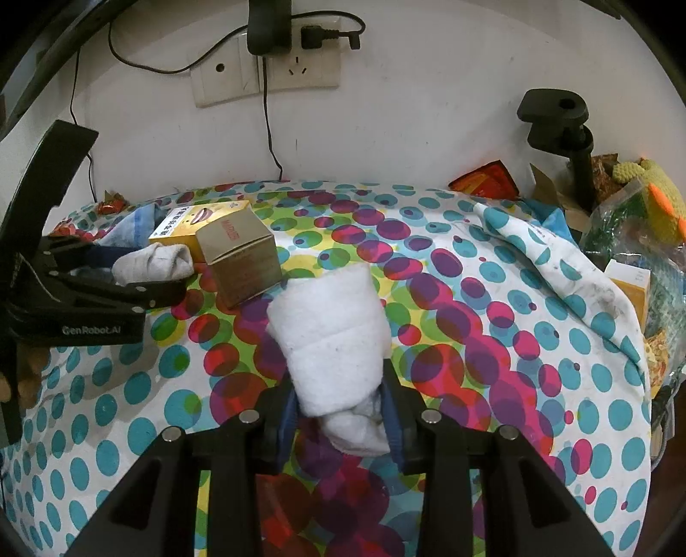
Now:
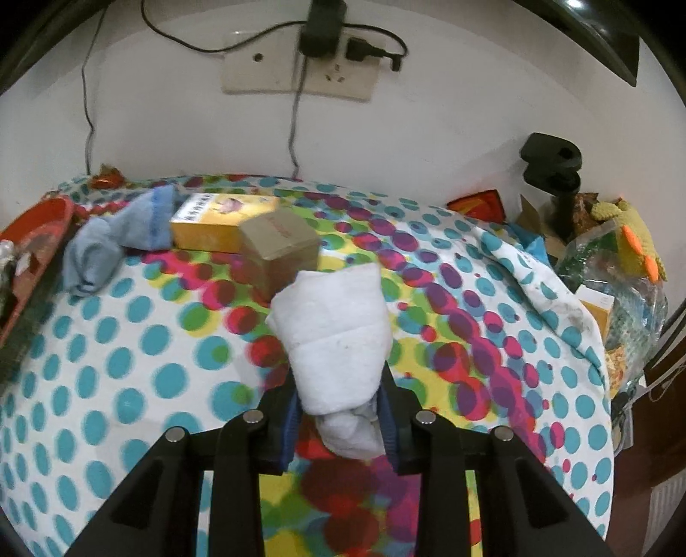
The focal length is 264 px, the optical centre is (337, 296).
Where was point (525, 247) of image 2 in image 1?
[542, 222]
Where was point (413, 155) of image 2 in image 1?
[399, 136]
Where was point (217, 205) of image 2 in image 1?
[190, 216]
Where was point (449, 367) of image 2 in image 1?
[434, 375]
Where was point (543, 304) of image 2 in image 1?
[566, 287]
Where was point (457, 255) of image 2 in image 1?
[456, 238]
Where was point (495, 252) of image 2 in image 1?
[502, 229]
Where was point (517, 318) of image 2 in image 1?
[533, 307]
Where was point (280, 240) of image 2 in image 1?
[227, 243]
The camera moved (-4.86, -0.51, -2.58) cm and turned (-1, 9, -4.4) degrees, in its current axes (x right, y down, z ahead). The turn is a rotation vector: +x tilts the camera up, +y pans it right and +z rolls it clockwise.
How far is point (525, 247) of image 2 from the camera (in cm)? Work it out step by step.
In image 1: (542, 222)
Lens distortion: too large to triangulate
Estimated depth ~ 26.6 cm
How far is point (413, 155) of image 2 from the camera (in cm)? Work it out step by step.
In image 1: (399, 136)
Lens distortion: too large to triangulate
Estimated depth ~ 27.3 cm
